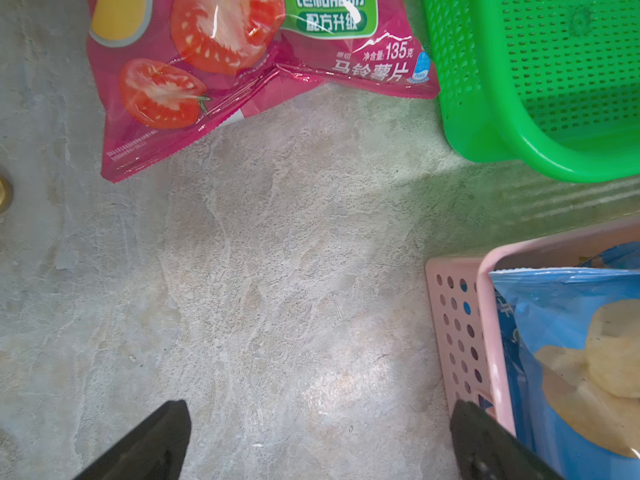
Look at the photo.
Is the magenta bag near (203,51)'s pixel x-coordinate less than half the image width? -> Yes
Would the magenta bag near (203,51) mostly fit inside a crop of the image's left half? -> Yes
